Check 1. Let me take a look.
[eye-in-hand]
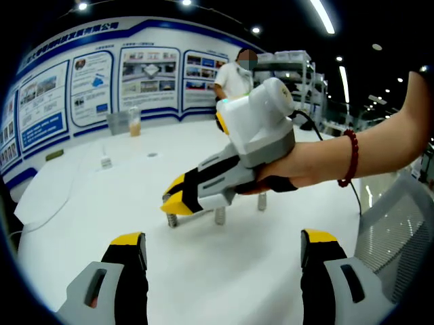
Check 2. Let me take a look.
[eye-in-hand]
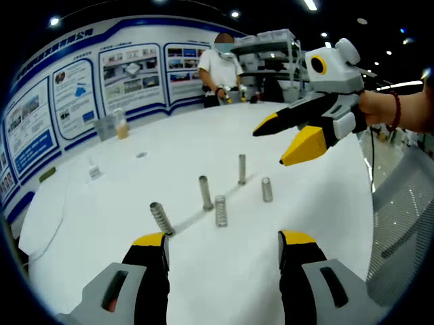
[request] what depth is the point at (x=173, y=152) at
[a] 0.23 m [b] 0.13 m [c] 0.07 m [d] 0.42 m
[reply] d
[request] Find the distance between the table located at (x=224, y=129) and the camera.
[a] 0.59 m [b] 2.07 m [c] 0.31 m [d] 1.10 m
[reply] a
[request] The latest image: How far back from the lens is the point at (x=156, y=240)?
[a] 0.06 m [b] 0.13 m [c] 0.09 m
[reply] c
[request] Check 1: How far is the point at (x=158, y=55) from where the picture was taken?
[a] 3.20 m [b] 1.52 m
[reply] b
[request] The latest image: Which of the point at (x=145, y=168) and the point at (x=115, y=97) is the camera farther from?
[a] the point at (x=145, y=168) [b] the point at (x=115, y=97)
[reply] b
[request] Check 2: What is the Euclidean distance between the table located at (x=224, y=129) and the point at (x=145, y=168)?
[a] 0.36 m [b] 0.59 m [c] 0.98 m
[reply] a
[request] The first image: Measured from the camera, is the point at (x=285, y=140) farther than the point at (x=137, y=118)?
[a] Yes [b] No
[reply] b
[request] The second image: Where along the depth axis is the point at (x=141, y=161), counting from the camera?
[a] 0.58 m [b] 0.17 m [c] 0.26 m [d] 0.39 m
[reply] d
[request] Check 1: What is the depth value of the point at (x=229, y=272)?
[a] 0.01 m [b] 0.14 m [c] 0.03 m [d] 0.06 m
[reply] b
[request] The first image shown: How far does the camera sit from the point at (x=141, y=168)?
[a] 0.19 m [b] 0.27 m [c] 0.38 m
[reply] c
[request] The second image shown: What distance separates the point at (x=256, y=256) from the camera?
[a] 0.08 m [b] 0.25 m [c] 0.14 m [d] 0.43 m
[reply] c
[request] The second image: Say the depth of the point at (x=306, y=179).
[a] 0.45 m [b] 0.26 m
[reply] b
